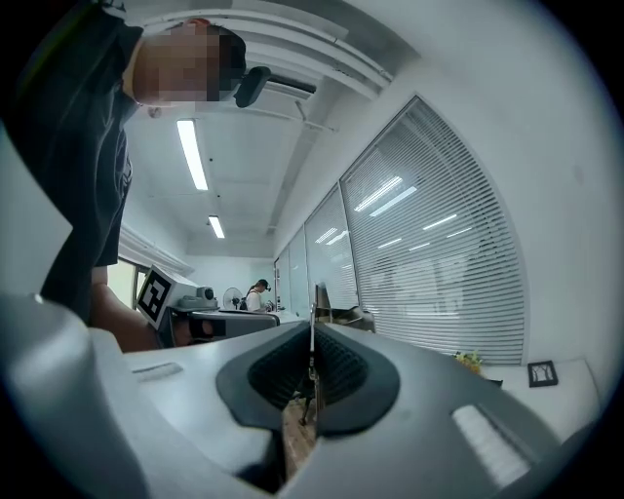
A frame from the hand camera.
Measured from the camera, the closer of the spot at (x=387, y=249) and the spot at (x=292, y=128) is the spot at (x=387, y=249).
The distance separating the spot at (x=426, y=288) and the spot at (x=269, y=112) is roughly 7.3 ft.
Between the spot at (x=182, y=180) and the spot at (x=245, y=202), the lens is nearest to the spot at (x=182, y=180).
Comparing the spot at (x=215, y=261) with the spot at (x=426, y=288), the nearer to the camera is the spot at (x=426, y=288).
The distance from the camera to the spot at (x=269, y=112) is 4.3 ft.
Taking depth into account, the spot at (x=245, y=202) and the spot at (x=182, y=180) are 4.9 ft apart.
Taking depth into account, the spot at (x=292, y=128) and the spot at (x=215, y=261) are 14.3 ft apart.
